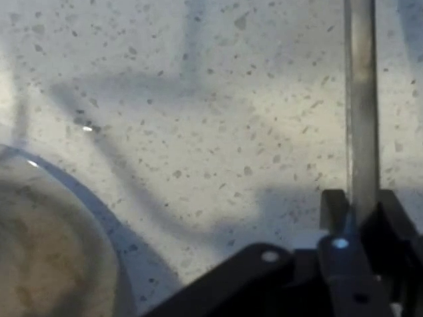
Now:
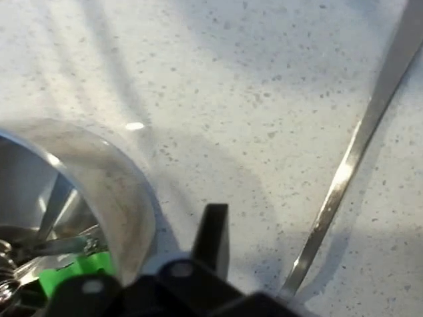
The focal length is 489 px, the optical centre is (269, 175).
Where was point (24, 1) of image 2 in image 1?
out of view
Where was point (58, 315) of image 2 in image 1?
on the gripper
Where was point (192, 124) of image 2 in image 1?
[106, 54]
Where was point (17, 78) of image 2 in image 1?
out of view
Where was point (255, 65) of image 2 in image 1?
out of view
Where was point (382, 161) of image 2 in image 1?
out of view
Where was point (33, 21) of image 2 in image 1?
out of view
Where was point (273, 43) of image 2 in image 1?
out of view
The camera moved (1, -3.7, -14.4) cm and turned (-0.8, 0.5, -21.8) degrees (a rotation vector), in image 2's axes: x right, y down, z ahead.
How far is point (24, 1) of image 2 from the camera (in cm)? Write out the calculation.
Match in image 1: out of view, so can't triangulate
Estimated depth ≈ 32.7 cm
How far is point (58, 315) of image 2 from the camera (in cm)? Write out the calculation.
Match in image 1: it moves with the camera, so can't triangulate
Estimated depth ≈ 9.9 cm
